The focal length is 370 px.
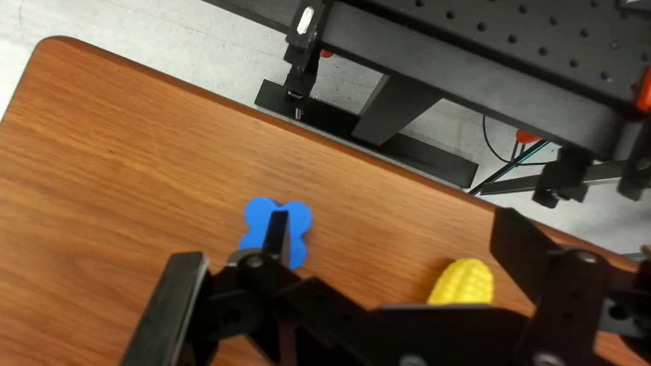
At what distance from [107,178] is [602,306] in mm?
256

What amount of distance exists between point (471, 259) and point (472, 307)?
0.141 m

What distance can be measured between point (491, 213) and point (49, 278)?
0.287 meters

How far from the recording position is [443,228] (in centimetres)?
24.4

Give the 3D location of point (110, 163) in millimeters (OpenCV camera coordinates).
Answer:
(-137, -12, 239)

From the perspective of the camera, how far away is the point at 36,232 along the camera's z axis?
23.7cm

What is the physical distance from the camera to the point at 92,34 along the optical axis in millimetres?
1003

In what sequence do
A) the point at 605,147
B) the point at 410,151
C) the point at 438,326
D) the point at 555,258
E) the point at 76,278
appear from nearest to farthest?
the point at 438,326 → the point at 555,258 → the point at 76,278 → the point at 605,147 → the point at 410,151

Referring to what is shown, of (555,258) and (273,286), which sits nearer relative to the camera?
(273,286)

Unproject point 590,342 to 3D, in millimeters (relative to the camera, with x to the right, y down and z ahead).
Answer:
(53, 32, 74)

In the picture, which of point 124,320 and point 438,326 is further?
point 124,320

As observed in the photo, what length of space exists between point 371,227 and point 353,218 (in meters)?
0.013

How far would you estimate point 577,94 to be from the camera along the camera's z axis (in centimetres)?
30.1

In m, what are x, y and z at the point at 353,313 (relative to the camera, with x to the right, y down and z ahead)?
(0.006, 0.030, 0.085)

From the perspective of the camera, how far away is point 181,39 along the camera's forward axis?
1.006 metres

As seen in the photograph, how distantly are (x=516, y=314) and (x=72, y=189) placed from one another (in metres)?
0.255

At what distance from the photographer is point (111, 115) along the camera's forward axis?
0.785 feet

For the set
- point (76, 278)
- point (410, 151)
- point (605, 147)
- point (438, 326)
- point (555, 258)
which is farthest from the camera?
point (410, 151)

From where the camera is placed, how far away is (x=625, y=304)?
11.2 cm

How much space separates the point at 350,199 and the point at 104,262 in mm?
162

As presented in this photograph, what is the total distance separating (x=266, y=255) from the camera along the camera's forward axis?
11.8cm

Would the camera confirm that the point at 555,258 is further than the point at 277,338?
Yes

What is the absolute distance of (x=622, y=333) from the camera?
0.377ft
